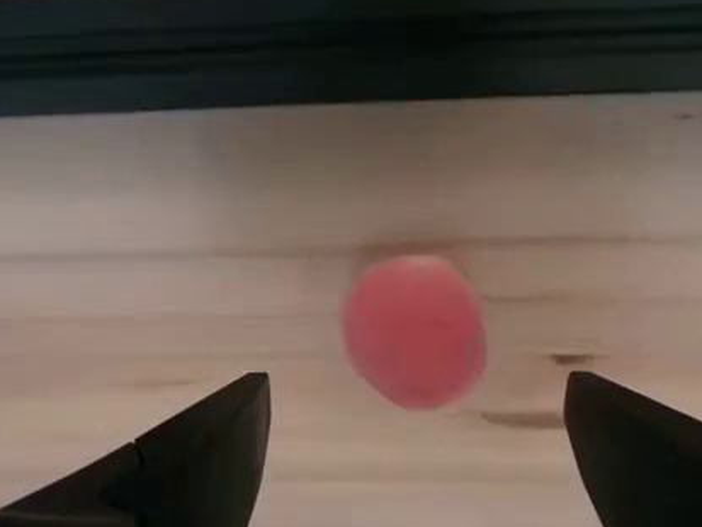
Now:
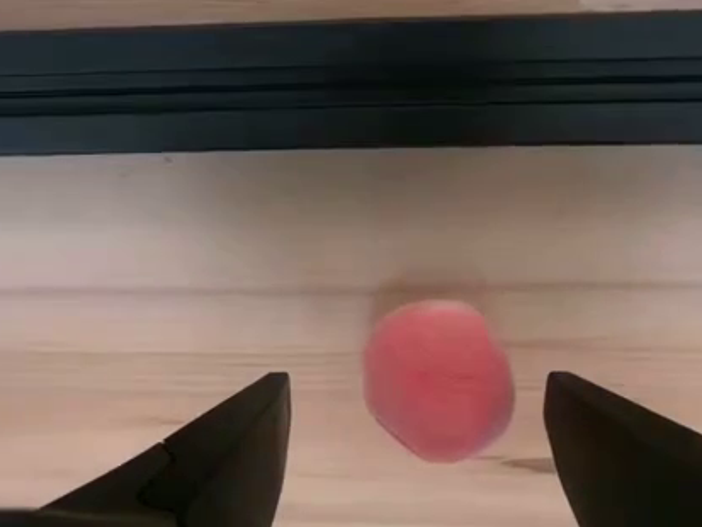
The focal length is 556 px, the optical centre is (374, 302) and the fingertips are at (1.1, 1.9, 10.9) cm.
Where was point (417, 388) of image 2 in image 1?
[397, 345]
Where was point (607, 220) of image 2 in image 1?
[579, 175]
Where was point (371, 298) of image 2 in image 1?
[354, 256]
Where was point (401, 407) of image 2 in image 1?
[383, 363]
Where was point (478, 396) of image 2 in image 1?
[455, 352]
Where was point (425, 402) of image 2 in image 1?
[405, 358]
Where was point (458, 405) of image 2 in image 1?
[436, 361]
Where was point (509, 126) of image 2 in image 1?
[498, 77]
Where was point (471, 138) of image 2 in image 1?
[462, 91]
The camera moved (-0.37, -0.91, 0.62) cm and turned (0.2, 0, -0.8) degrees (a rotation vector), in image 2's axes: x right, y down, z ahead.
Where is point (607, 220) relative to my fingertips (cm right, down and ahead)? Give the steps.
Match in image 1: (579, 175)
Lens distortion: small
Without the rotation = (579, 175) rotated by (-0.2, 0, 0.8) degrees = (581, 180)
Disparity in y = 180 - 220 = -40 px
Pixels from centre = 180 - 302 = -122 px
Depth = (focal length · move down - pixels from centre · move ahead) / disparity = (556 · (-0.91) - (-122) · 0.62) / (-40) = (-505.96 - (-75.64)) / (-40) = -430.32 / (-40) = 10.8 cm
Right of the camera = (x - centre x) · depth / focal length = (607 - 374) · 10.8 / 556 = 4.5 cm
Down from the camera = (y - centre y) · depth / focal length = (220 - 302) · 10.8 / 556 = -1.6 cm
From the fingertips = (right, down, depth) - fingertips = (4.5, -1.6, 10.8) - (1.1, 1.9, 10.9) = (3.4, -3.5, -0.1) cm
Between the fingers? no
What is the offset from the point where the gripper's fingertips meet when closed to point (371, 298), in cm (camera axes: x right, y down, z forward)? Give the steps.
Match in image 1: (354, 256)
Lens distortion: small
Without the rotation = (354, 256) rotated by (-0.2, 0, 0.8) degrees = (355, 258)
Disparity in y = 258 - 298 = -40 px
Pixels from centre = 258 - 302 = -44 px
Depth = (focal length · move down - pixels from centre · move ahead) / disparity = (556 · (-0.91) - (-44) · 0.62) / (-40) = (-505.96 - (-27.28)) / (-40) = -478.68 / (-40) = 12.0 cm
Right of the camera = (x - centre x) · depth / focal length = (371 - 374) · 12.0 / 556 = -0.1 cm
Down from the camera = (y - centre y) · depth / focal length = (298 - 302) · 12.0 / 556 = -0.1 cm
From the fingertips = (right, down, depth) - fingertips = (-0.1, -0.1, 12.0) - (1.1, 1.9, 10.9) = (-1.2, -2.0, 1.1) cm
Between the fingers? no
